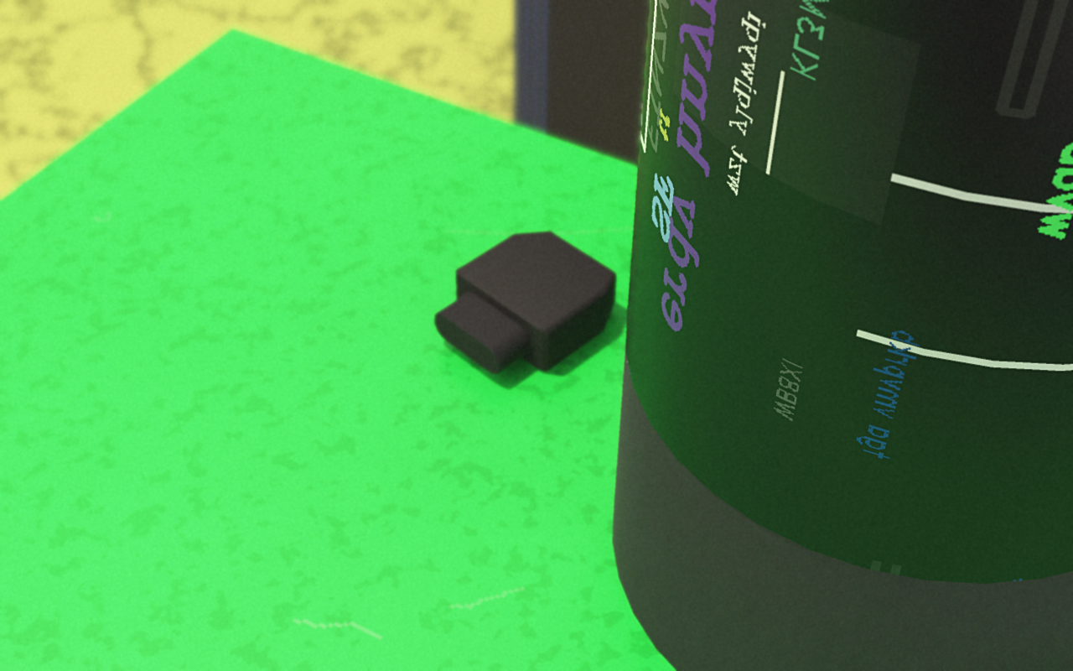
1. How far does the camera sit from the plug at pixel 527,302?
Looking through the camera, the plug at pixel 527,302 is about 0.244 m away.
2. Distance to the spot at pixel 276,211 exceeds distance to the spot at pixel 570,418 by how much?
The depth gap between the spot at pixel 570,418 and the farther spot at pixel 276,211 is 0.038 m.
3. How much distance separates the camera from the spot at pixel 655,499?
Looking through the camera, the spot at pixel 655,499 is about 0.190 m away.
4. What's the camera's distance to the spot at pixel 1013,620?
From the lens, the spot at pixel 1013,620 is about 0.172 m away.
